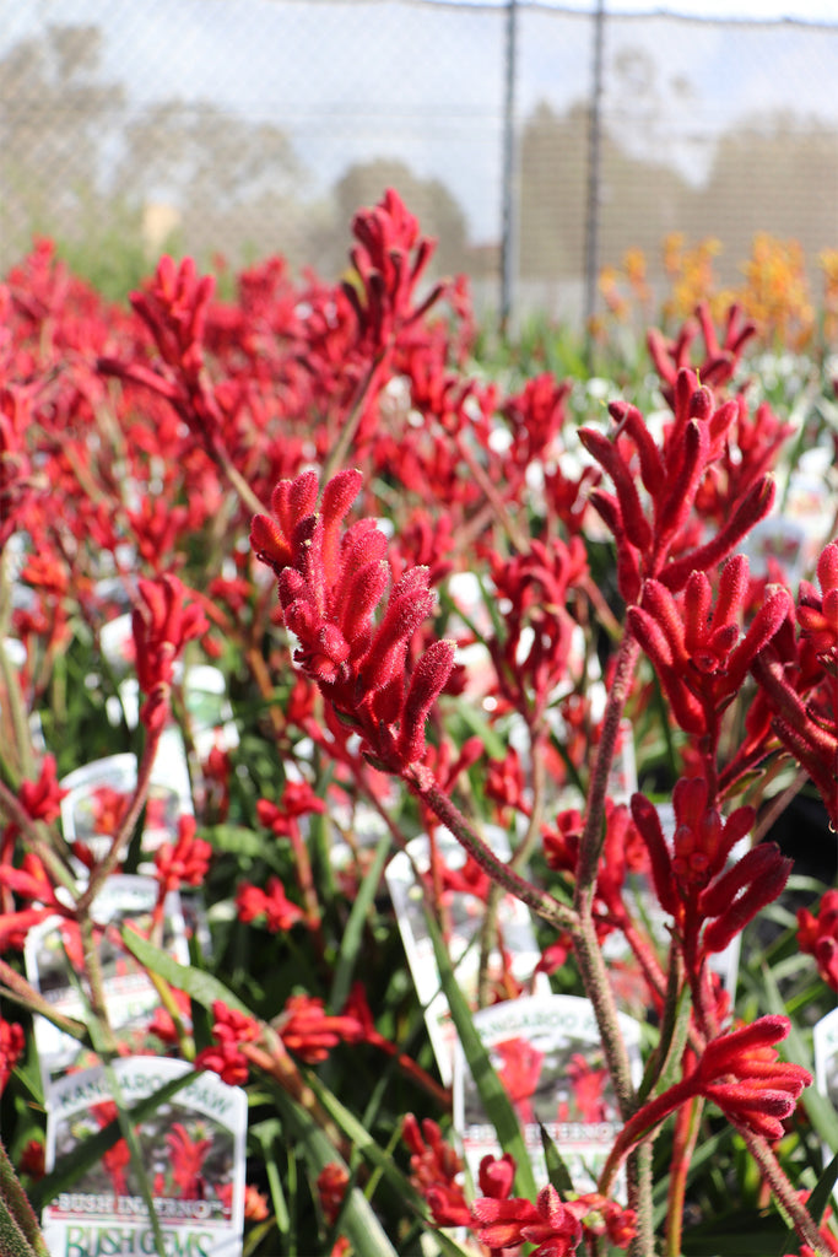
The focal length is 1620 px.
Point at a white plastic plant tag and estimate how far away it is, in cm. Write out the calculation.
Location: (114, 966)
Endpoints: (42, 1072), (152, 879)
Apparent size = sqrt((152 - 42)^2 + (1072 - 879)^2) = 222 px
Physical size ≈ 9.2 cm
Distance from the camera = focal length * physical size / apparent size = 1620 * 9.2 / 222 = 67.1 cm
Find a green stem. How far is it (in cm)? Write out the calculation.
Location: (492, 861)
Endpoints: (411, 782), (567, 929)
Apparent size = sqrt((567 - 411)^2 + (929 - 782)^2) = 214 px
Physical size ≈ 5.8 cm
Distance from the camera = focal length * physical size / apparent size = 1620 * 5.8 / 214 = 43.9 cm
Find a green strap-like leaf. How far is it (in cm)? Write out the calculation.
Location: (182, 975)
Endpoints: (122, 938), (252, 1014)
Apparent size = sqrt((252 - 122)^2 + (1014 - 938)^2) = 151 px
Physical size ≈ 5.1 cm
Distance from the camera = focal length * physical size / apparent size = 1620 * 5.1 / 151 = 54.7 cm
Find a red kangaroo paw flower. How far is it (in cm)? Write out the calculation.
Location: (347, 622)
Endpoints: (292, 481), (417, 769)
Apparent size = sqrt((417 - 292)^2 + (769 - 481)^2) = 314 px
Physical size ≈ 7.9 cm
Distance from the camera = focal length * physical size / apparent size = 1620 * 7.9 / 314 = 40.8 cm
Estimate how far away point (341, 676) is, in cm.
40.8
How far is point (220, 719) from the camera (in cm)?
88.0
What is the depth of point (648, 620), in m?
0.427
